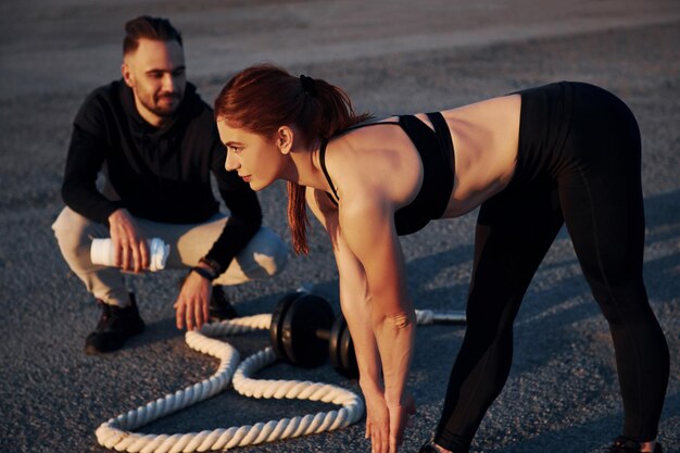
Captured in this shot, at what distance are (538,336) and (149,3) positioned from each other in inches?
501

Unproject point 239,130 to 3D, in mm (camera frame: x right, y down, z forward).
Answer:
(-296, -282, 3123)

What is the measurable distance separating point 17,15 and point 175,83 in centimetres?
1207

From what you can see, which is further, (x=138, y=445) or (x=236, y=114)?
(x=138, y=445)

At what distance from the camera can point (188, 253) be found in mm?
5246

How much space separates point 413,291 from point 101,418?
1883mm

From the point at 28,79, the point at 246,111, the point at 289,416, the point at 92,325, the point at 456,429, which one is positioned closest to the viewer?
the point at 246,111

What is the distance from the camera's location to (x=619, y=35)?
40.4 feet

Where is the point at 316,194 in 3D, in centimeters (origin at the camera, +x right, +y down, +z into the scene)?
(-8, -10, 344)

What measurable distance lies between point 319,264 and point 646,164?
116 inches

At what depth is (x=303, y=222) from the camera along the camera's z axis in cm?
345

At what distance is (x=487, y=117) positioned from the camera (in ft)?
11.0

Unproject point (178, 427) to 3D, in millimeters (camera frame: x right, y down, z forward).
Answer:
(-664, 827, 4359)

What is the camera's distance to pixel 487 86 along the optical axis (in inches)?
393

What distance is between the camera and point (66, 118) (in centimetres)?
964

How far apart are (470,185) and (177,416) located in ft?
6.07

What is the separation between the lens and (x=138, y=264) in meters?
4.70

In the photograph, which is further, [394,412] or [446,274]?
[446,274]

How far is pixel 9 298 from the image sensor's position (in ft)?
18.8

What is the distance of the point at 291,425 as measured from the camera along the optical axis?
4117mm

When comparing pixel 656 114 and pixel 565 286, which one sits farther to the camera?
pixel 656 114

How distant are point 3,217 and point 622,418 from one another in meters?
4.46

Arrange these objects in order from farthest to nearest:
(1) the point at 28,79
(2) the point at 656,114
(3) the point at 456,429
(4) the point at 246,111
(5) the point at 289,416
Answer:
1. (1) the point at 28,79
2. (2) the point at 656,114
3. (5) the point at 289,416
4. (3) the point at 456,429
5. (4) the point at 246,111
